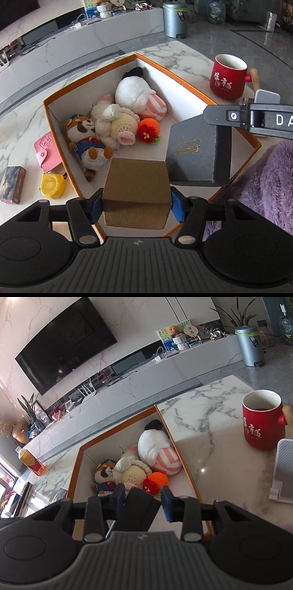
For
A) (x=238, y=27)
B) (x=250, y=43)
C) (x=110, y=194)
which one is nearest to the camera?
(x=110, y=194)

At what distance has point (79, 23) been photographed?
4.103 feet

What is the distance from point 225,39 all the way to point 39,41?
80.80 inches

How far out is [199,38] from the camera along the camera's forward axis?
1485mm

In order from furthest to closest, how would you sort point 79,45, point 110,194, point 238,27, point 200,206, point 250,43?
point 238,27, point 250,43, point 79,45, point 110,194, point 200,206

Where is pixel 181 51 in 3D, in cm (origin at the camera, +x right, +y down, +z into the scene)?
(12.9, -34.4, 53.2)

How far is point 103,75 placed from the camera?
0.310 metres

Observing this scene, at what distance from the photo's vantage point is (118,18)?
4.265 feet

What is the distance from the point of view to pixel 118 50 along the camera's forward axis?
4.640ft

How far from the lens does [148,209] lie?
0.390 ft

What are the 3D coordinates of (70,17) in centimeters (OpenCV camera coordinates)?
(-78.4, -139.9, 126.2)

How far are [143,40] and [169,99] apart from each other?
154.3cm

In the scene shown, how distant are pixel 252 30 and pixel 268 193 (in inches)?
117.46

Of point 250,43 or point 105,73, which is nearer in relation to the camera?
point 105,73

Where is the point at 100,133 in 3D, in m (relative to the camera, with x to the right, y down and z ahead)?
(-0.082, -0.024, 0.291)

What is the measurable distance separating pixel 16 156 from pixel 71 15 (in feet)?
5.743

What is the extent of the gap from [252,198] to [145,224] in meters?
0.138

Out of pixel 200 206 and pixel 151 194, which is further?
pixel 151 194

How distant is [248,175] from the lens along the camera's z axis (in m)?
0.198

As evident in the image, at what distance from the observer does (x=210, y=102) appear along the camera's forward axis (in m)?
0.224

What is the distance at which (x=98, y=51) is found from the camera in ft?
4.792

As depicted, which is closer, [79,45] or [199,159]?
[199,159]

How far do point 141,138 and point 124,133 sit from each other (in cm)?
3.6
